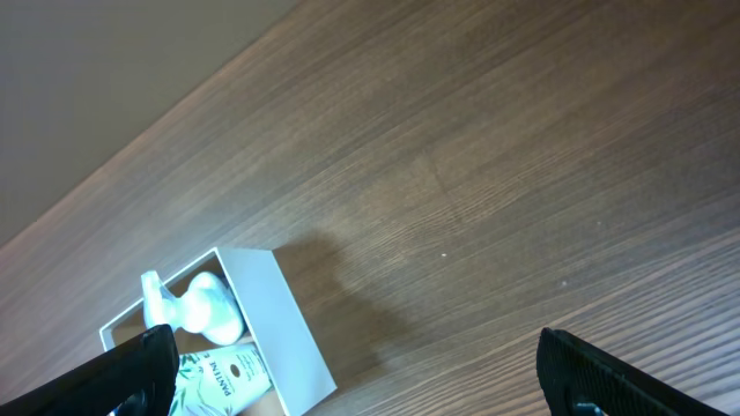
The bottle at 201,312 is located 30.7 centimetres from the end effector's fingertips.
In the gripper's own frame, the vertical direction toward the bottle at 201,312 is down.
